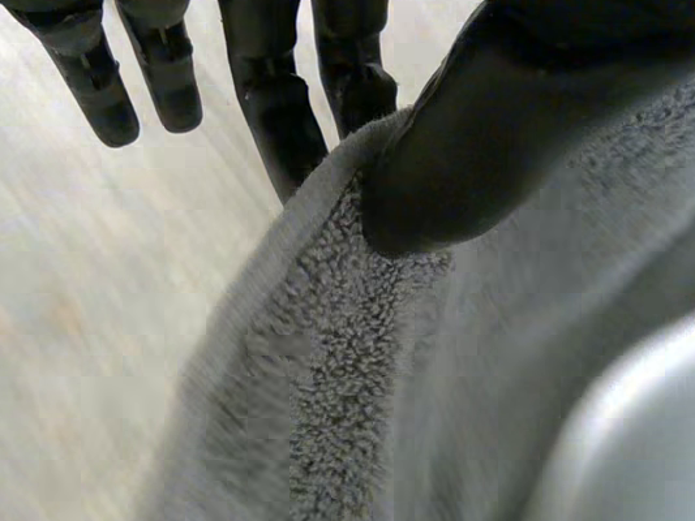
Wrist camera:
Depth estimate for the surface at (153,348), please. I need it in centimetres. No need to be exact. 52 centimetres
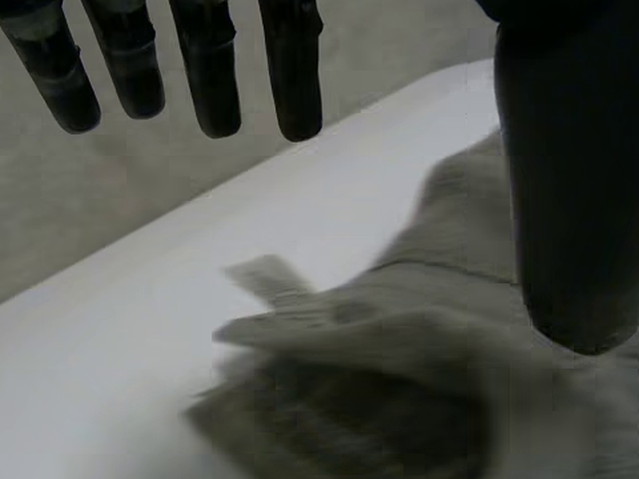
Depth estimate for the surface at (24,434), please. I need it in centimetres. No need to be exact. 35 centimetres
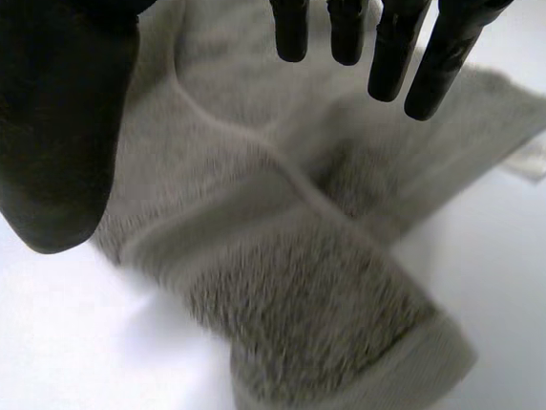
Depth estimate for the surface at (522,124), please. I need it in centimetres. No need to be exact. 33 centimetres
